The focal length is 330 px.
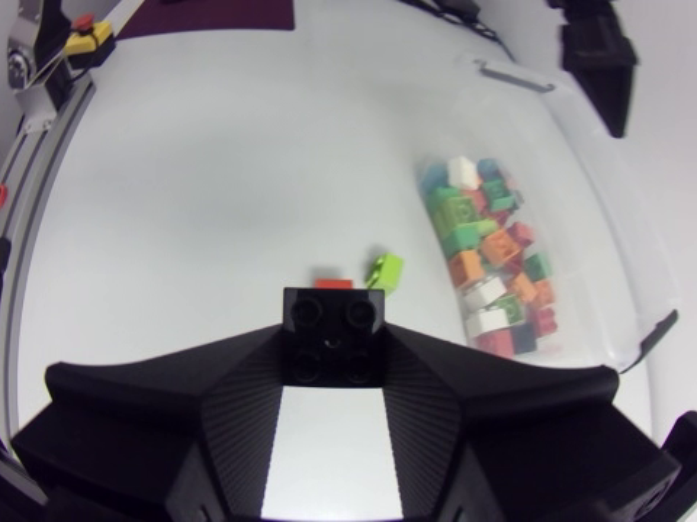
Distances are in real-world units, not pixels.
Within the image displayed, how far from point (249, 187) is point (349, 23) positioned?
0.459m

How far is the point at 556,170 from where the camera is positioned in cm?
32.9

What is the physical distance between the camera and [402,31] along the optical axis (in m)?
0.576

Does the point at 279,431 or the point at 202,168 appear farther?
the point at 202,168

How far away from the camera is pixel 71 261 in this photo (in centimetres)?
25.1

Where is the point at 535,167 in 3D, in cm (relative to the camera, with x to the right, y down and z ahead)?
(12.6, -6.1, 19.1)

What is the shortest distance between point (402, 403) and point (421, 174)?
0.363 meters

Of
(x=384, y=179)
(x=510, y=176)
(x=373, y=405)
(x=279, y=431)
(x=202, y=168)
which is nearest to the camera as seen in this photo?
(x=510, y=176)

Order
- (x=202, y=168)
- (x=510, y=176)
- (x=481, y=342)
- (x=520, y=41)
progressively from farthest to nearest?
(x=520, y=41)
(x=202, y=168)
(x=481, y=342)
(x=510, y=176)

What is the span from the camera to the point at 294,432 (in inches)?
9.89

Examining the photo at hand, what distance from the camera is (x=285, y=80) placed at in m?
0.417

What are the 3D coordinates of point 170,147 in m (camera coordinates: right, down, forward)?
(-0.208, -0.132, 0.330)

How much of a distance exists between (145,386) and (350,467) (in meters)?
0.264

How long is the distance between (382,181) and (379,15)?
0.505 metres

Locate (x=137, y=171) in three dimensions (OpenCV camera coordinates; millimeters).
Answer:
(-238, -98, 307)

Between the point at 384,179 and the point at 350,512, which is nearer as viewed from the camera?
the point at 350,512

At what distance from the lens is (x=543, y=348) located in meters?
0.212

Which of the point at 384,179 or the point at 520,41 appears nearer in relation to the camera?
the point at 384,179

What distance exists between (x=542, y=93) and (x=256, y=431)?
399mm

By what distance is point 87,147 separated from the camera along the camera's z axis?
0.302m

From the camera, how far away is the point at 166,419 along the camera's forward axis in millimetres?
39

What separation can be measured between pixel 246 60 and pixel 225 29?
0.120 meters

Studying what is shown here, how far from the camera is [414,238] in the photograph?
0.357m
